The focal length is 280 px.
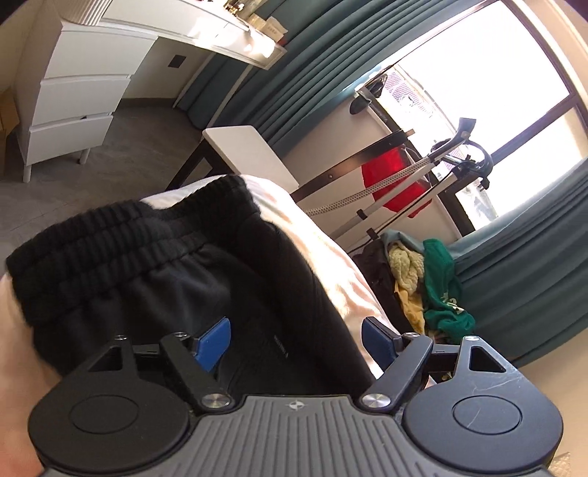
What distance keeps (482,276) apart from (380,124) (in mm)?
1131

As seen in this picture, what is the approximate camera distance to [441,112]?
1.39m

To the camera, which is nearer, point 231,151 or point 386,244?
point 231,151

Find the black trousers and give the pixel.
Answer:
(176, 272)

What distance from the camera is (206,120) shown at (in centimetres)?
158.6

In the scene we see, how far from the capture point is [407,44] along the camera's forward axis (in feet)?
3.61

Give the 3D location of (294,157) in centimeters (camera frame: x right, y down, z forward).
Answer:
(-0.8, -62.8, 167.6)

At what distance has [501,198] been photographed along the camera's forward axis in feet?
4.62

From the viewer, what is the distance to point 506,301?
1.42m

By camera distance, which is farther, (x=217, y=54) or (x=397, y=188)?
(x=217, y=54)

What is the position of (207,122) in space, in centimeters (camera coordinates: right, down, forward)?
(-58.8, -88.1, 159.5)

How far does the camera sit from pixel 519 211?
119.5 centimetres

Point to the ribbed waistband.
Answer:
(110,235)

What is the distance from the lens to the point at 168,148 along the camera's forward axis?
135.6 centimetres

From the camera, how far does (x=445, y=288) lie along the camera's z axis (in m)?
1.41

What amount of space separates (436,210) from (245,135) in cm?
123.2

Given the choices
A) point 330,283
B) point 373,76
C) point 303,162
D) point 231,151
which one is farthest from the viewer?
point 303,162

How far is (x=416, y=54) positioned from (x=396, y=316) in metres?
1.61

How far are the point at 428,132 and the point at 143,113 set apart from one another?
178.7 centimetres
